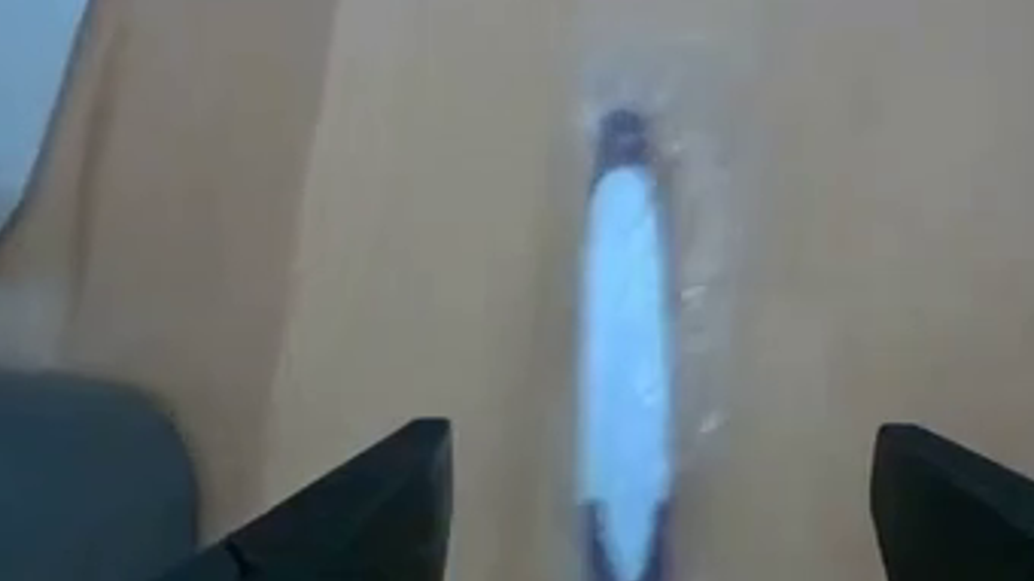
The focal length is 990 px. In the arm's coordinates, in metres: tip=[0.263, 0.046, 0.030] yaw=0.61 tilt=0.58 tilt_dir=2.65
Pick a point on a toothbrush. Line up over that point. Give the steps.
Toothbrush: at (624, 281)
Where the gripper would land: (714, 462)
Error right in the picture ≈ -0.014 m
Error up in the picture ≈ 0.028 m
Picture right, in the arm's axes = (cos(yaw), sin(yaw)) = (cos(0.61), sin(0.61)) = (0.820, 0.573)
Picture up, in the arm's axes = (-sin(yaw), cos(yaw)) = (-0.573, 0.820)
Move = error right × picture right + error up × picture up = -0.014 × (0.820, 0.573) + 0.028 × (-0.573, 0.820) = (-0.028, 0.015) m
Goal = tip + move = (0.263, 0.046) + (-0.028, 0.015) = (0.235, 0.061) m
Distance to move = √((-0.028)² + 0.015²) = 0.032 m
Lined up before the move (within 0.02 m)? 0.032 ≥ 0.02, so no
